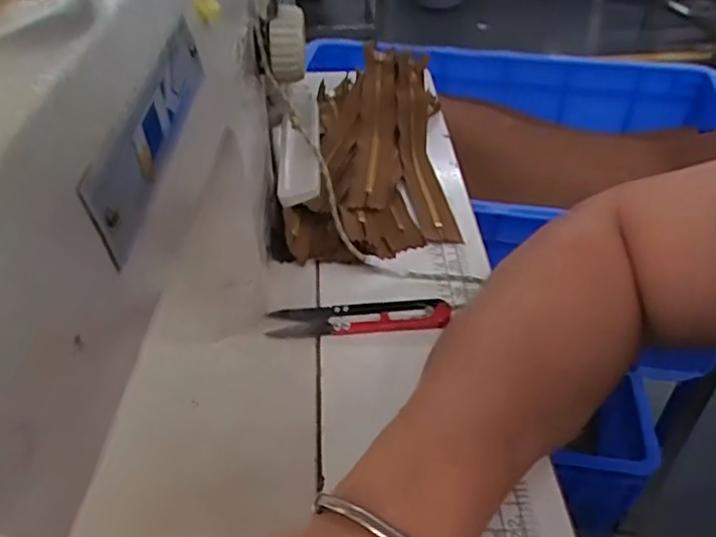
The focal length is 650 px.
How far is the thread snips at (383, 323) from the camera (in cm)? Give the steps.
Edges: (266, 332), (450, 320)
True span ≈ 10.7 cm
Span in pixels = √((450 - 266)² + (332 - 320)²) = 184 px
Distance from the camera = focal length · true span / span in pixels = 650 · 10.7 / 184 = 37.8 cm
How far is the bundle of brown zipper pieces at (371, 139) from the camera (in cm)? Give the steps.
Edges: (371, 43), (371, 255)
True span ≈ 16.1 cm
Span in pixels = 255 - 43 = 212 px
Distance from the camera = focal length · true span / span in pixels = 650 · 16.1 / 212 = 49.4 cm
